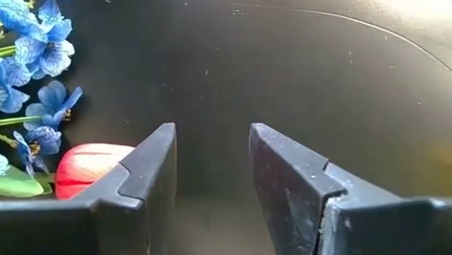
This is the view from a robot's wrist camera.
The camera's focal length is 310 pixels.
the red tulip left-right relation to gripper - left
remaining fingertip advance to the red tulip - 3.2 cm
